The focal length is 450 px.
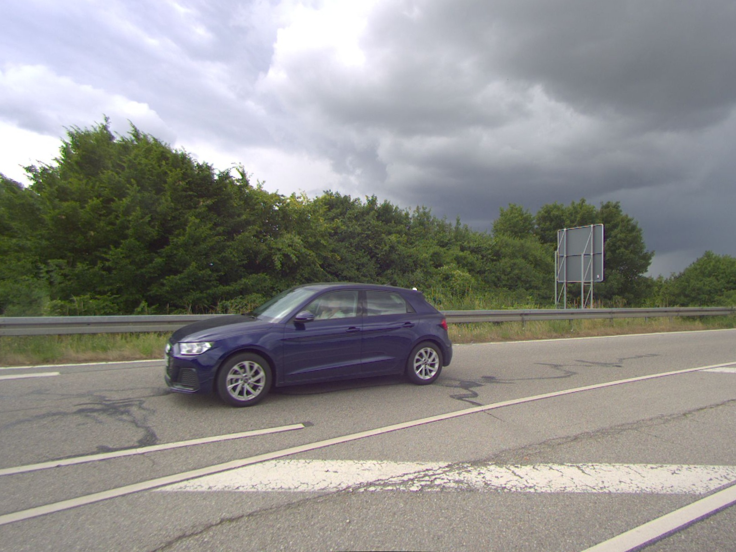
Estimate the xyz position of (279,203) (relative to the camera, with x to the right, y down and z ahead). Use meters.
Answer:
(-3.42, -2.70, 17.77)

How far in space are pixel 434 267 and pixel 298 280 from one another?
7.98 metres

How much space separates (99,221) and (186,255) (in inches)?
98.7

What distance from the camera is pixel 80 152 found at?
14.8 metres

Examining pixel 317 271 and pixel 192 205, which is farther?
pixel 317 271

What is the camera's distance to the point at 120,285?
14297mm

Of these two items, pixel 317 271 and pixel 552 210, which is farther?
pixel 552 210

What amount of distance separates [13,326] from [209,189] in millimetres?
9540

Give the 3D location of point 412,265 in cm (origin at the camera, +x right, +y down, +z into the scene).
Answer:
(233, -52, 2333)

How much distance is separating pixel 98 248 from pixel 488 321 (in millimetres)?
11918

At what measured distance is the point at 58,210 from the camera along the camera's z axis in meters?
13.4

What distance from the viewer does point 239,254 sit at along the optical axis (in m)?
16.2

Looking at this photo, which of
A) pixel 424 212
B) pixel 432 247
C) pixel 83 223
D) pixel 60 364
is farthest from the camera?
pixel 424 212

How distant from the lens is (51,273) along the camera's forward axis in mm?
13635

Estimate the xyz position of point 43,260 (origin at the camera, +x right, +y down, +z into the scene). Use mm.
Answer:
(-9971, -446, 14311)

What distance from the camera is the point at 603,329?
1357 centimetres

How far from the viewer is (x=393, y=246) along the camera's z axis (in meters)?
24.9

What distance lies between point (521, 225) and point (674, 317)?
17.3 m

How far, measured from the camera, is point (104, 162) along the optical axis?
48.9 ft

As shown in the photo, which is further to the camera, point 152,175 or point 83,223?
point 152,175

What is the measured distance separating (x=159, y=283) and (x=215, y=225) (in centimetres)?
291

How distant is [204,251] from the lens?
16.5 m

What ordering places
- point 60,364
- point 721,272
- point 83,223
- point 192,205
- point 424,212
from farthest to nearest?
point 721,272, point 424,212, point 192,205, point 83,223, point 60,364
